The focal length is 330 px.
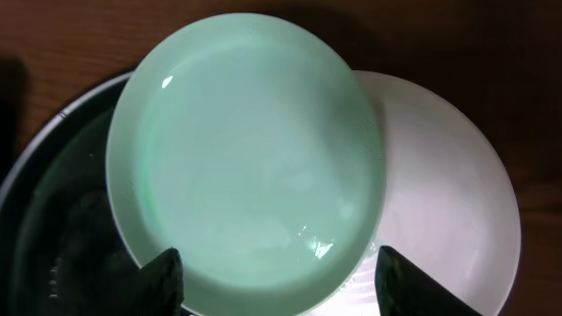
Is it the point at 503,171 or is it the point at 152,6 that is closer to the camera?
the point at 503,171

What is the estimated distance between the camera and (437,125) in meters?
0.18

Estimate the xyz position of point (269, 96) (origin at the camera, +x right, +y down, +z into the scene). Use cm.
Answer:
(-0.7, -3.8, 20.5)

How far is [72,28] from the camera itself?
10.56 inches

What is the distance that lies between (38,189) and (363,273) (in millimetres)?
256

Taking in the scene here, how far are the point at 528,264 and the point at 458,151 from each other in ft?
0.34

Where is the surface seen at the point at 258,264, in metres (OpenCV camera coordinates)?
(-0.015, 0.070, 0.219)

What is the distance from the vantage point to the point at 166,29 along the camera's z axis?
25.8cm

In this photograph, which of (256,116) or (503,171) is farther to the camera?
(256,116)

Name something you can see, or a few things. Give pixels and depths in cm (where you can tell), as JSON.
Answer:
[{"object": "mint plate", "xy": [246, 166]}, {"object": "white plate", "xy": [451, 207], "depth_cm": 19.6}]

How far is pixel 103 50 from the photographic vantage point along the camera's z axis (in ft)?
0.86

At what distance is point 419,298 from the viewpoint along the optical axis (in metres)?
0.07

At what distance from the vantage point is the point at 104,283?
25.2 cm

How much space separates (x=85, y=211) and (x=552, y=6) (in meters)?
0.37

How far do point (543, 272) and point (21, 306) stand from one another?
1.259 ft

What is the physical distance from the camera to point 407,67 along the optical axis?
0.765ft

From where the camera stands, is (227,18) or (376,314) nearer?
(227,18)

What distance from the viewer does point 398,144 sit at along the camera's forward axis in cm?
19.6
